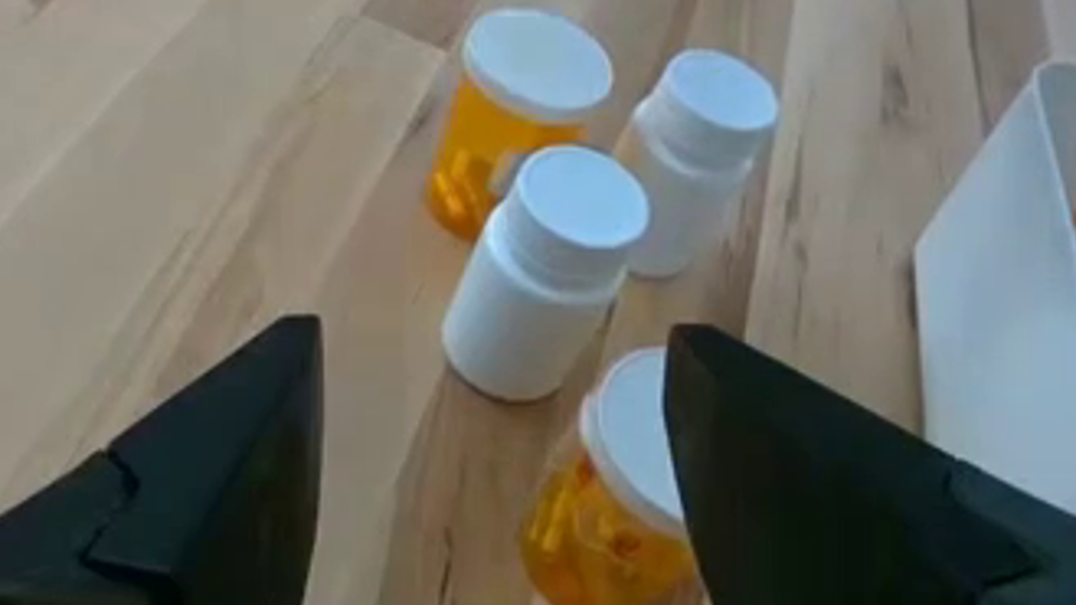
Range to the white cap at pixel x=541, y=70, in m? The white cap at pixel x=541, y=70 has a depth from the camera of 0.314 m.
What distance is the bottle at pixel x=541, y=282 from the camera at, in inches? Looking through the camera, the bottle at pixel x=541, y=282 is about 10.9 in away.
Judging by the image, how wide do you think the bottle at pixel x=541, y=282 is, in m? The estimated width of the bottle at pixel x=541, y=282 is 0.039 m.
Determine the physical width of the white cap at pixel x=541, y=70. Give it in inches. Side to side, the width of the white cap at pixel x=541, y=70 is about 1.7 in.
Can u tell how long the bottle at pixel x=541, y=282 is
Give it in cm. The longest measurement of the bottle at pixel x=541, y=282 is around 7.6 cm.
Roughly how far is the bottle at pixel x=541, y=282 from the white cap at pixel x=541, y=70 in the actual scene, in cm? Straight-line distance, the bottle at pixel x=541, y=282 to the white cap at pixel x=541, y=70: 7.1 cm.
